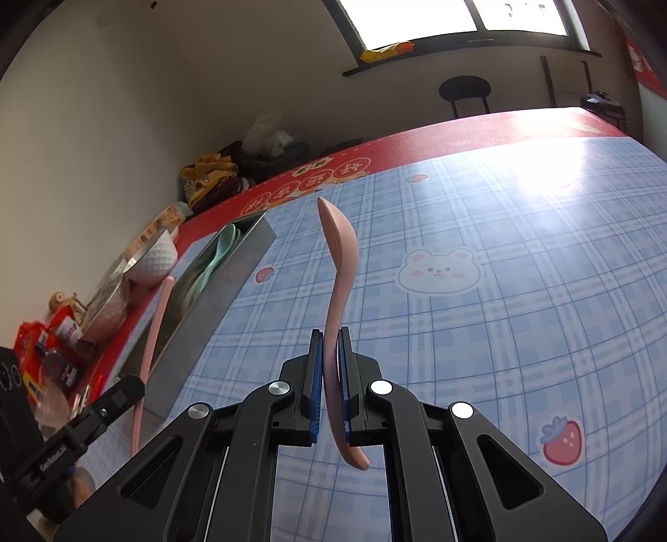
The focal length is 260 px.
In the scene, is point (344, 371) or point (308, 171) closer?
point (344, 371)

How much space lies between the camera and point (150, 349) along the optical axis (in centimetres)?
14.7

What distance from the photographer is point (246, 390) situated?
0.179 meters

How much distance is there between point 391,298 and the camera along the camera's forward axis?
185 millimetres

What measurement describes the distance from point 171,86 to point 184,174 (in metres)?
0.572

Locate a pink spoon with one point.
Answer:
(339,258)

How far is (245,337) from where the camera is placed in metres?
0.226

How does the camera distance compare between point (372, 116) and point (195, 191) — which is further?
point (372, 116)

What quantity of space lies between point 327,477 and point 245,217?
12.98 inches

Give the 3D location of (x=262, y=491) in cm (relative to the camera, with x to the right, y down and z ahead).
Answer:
(-1.5, 5.0, 4.3)

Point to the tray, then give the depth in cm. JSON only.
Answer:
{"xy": [220, 300], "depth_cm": 26.2}

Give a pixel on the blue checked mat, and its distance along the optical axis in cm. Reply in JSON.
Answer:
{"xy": [500, 312], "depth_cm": 13.6}

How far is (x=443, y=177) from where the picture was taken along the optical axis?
277 millimetres

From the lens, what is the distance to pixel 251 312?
248 mm

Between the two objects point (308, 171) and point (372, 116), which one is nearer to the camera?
point (308, 171)

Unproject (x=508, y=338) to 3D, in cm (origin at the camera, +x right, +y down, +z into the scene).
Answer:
(10.5, 3.6, 12.1)

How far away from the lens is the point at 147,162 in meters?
0.804

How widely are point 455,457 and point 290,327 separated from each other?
17.1 cm

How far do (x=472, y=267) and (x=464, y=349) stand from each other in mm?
68

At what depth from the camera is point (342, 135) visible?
1.132 meters
